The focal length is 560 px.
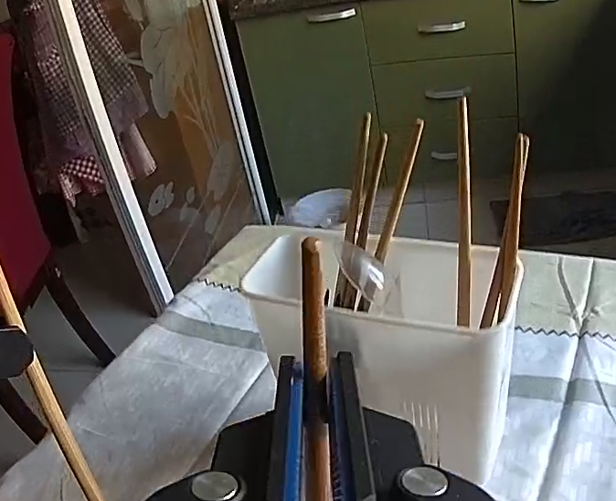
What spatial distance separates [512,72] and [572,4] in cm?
30.6

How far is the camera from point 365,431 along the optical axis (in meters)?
0.093

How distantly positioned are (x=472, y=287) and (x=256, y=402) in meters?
0.219

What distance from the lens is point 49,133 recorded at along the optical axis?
128.6 cm

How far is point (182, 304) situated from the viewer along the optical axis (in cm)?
56.5

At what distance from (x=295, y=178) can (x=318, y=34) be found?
54.7 cm

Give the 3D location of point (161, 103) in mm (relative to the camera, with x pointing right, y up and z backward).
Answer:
(-332, 332, -1218)

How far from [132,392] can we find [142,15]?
37.79 inches

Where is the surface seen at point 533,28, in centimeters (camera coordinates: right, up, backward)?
(70.2, 68.7, -155.8)

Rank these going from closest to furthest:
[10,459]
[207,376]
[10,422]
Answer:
[207,376] → [10,459] → [10,422]

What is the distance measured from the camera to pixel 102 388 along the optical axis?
0.482 m

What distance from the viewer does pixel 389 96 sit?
177.5 cm

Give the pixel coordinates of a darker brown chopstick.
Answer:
[314, 368]

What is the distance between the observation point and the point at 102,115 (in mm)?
948

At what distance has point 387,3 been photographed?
1.586 metres

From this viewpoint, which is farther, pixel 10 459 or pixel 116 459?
pixel 10 459

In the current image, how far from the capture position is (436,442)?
306 mm

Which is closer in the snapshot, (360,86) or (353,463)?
(353,463)
